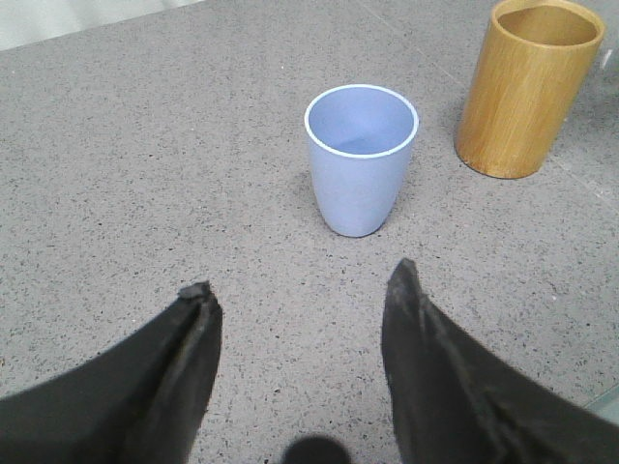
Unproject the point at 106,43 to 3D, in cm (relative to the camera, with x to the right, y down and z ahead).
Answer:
(-25.3, -20.7, 59.5)

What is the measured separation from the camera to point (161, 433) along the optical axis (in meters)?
0.080

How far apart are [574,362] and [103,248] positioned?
14.14 inches

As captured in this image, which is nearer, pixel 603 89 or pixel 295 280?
pixel 295 280

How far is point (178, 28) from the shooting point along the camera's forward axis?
615mm

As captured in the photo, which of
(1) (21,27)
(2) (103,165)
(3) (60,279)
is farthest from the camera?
(1) (21,27)

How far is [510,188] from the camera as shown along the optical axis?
1.383 ft

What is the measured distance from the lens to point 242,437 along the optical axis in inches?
11.60

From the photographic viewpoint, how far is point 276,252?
1.257 feet

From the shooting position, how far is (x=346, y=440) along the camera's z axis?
0.292 m

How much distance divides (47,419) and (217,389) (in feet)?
0.883

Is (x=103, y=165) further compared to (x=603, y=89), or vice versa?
(x=603, y=89)

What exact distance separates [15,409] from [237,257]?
0.318 meters

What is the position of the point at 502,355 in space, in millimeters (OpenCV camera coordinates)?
(130, 98, 324)

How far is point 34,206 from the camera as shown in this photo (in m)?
0.423

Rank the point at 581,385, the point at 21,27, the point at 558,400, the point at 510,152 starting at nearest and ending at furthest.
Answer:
the point at 558,400, the point at 581,385, the point at 510,152, the point at 21,27

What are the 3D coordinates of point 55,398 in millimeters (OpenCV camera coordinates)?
(-36, 26, 67)

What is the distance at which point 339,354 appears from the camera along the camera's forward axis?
0.327 meters

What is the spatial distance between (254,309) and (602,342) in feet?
0.795

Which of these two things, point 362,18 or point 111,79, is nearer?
point 111,79

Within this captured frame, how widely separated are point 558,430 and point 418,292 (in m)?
0.043

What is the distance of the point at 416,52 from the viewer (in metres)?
0.566

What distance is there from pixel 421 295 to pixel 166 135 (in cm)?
42.3
